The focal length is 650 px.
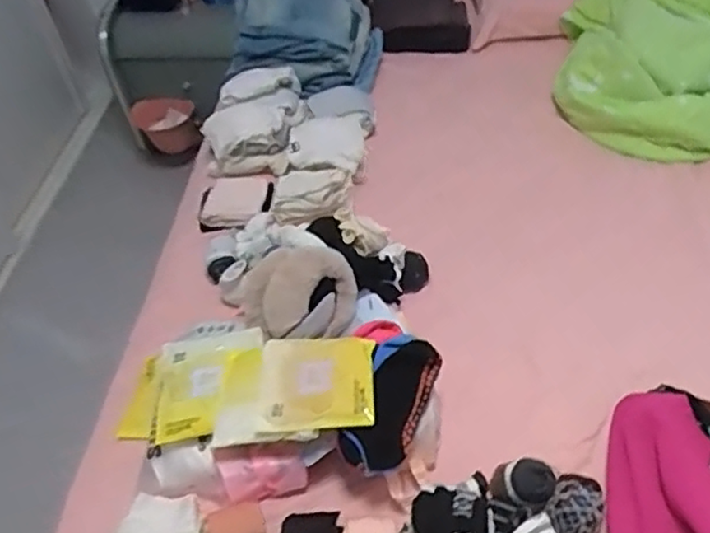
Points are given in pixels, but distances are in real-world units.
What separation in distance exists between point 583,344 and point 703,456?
0.737 ft

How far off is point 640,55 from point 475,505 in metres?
0.945

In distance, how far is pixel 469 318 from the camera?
1.019 metres

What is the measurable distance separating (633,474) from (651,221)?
1.652ft

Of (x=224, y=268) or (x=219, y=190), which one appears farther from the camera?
(x=219, y=190)

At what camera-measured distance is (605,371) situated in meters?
0.935

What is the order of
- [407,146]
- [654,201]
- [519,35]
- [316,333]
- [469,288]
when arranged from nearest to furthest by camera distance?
[316,333] → [469,288] → [654,201] → [407,146] → [519,35]

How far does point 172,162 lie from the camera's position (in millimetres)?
2226

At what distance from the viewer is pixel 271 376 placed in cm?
87.6

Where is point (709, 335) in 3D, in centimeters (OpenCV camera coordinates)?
(54.8, 10.8, 96.2)

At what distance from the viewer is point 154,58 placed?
2.062 meters

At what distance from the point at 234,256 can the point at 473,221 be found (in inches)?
16.32

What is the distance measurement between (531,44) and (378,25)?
0.376 meters

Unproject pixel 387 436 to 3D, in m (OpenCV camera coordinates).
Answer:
(0.040, 0.204, 0.792)

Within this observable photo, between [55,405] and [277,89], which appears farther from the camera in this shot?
[55,405]

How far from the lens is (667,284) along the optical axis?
103.6cm

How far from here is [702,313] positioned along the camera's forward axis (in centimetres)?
99.9

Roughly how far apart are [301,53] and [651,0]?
29.99 inches

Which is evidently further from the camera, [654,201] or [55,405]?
[55,405]

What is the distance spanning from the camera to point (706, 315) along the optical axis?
99.5 cm

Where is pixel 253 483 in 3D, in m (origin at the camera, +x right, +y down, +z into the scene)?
(-0.126, 0.273, 0.852)

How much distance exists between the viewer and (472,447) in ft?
2.948

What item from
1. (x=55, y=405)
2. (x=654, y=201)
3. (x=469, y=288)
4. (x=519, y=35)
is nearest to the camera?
(x=469, y=288)
